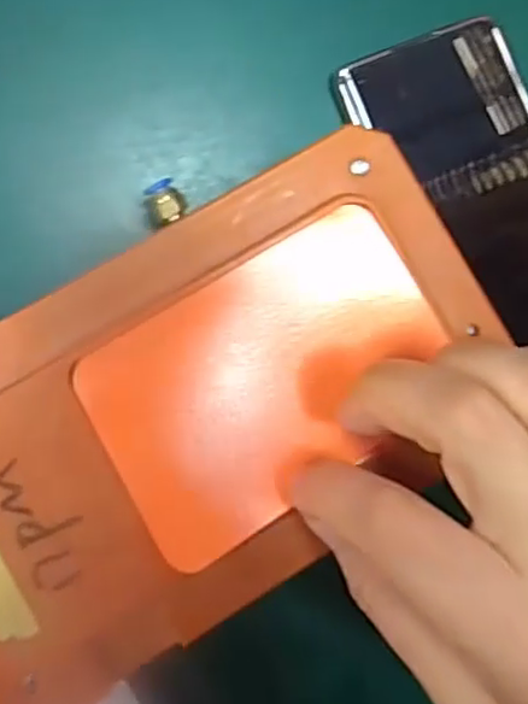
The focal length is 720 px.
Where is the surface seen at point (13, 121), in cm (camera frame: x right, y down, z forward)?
(-16.3, -14.9, 43.0)

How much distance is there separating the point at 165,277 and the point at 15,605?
0.350 ft

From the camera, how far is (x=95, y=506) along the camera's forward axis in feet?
0.749

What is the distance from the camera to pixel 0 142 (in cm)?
42.3

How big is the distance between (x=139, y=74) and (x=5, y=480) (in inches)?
12.87

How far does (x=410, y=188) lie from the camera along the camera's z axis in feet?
0.798

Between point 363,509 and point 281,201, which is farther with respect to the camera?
point 281,201

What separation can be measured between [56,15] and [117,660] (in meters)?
0.363

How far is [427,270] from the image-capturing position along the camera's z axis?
0.805ft

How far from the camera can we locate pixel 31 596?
22.9 cm

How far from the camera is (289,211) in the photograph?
237mm

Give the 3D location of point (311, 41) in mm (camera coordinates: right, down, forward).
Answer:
(33, -209, 457)

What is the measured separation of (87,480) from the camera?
0.743 feet

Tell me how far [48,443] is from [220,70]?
332mm

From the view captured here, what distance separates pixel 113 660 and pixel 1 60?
340 mm

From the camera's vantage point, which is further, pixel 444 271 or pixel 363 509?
pixel 444 271

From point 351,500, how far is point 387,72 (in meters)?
0.333

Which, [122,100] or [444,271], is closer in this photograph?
[444,271]

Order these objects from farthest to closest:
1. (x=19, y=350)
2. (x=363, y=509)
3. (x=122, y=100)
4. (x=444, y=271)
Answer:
(x=122, y=100), (x=444, y=271), (x=19, y=350), (x=363, y=509)

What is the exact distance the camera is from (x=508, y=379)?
0.614 feet

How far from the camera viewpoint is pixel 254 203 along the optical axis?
0.234m

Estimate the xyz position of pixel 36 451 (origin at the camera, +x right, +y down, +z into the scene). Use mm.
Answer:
(-70, 28, 222)

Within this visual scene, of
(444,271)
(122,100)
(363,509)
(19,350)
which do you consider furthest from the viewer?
(122,100)
